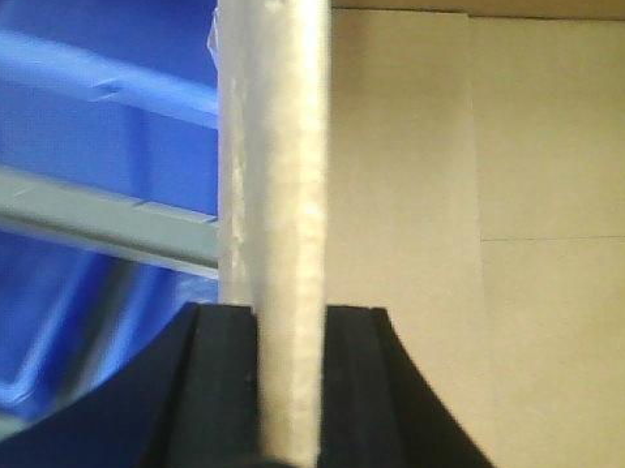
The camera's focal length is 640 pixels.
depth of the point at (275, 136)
8.7 centimetres

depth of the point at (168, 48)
66.9 centimetres

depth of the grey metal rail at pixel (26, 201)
57.9 centimetres

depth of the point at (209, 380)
8.9 centimetres

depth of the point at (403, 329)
30.5 centimetres

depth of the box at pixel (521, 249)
33.5 centimetres

